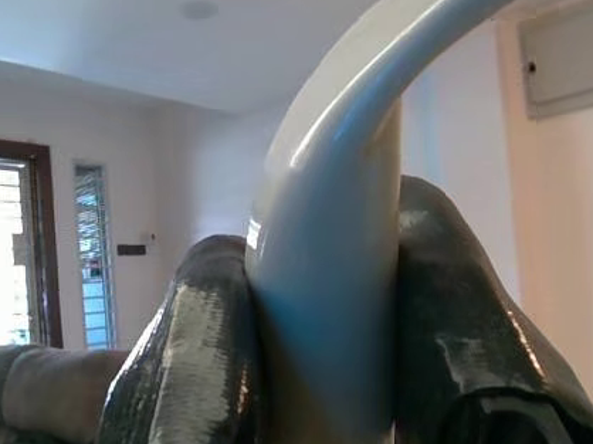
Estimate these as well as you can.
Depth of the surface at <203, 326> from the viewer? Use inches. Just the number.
2.4
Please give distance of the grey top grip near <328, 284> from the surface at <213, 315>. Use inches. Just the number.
0.6
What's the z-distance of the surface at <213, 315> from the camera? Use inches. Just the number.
2.5
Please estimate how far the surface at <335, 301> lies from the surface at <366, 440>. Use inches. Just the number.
0.9
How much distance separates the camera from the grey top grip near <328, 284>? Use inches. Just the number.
2.7
